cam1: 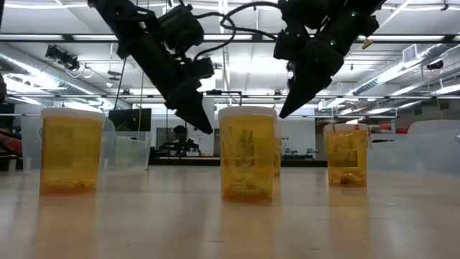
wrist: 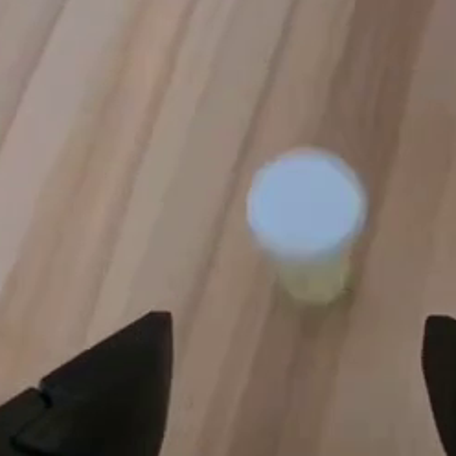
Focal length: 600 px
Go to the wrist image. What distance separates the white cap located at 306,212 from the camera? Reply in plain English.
About 0.139 m from the camera.
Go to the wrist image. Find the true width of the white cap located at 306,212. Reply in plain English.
I'd say 0.027 m.
